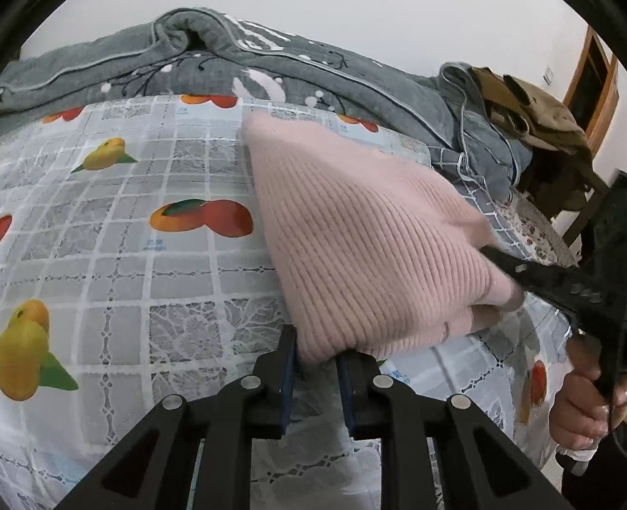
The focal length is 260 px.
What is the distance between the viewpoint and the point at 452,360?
0.14 m

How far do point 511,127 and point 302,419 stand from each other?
70.2 centimetres

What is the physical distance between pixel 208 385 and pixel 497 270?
6.90 inches

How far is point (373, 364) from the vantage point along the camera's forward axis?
9.1 centimetres

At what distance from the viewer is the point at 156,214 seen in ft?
0.56

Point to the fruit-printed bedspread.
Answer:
(109, 237)

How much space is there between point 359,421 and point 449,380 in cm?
10.5

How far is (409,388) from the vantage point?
7.1cm

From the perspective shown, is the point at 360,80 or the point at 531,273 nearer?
the point at 531,273

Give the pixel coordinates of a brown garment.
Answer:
(527, 107)

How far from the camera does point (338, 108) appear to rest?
411mm

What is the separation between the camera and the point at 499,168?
1.561ft

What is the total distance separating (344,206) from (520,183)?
0.87m

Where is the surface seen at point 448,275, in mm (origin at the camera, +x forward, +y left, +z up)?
(120, -70, -10)

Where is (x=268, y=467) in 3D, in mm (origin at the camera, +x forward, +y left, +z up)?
(81, 19, -90)

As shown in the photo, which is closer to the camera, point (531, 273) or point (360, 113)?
point (531, 273)

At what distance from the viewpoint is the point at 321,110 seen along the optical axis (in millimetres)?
369

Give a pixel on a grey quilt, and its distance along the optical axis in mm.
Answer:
[276,73], 355 mm

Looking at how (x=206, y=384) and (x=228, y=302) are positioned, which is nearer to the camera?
(x=206, y=384)

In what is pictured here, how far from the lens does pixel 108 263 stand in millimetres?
124
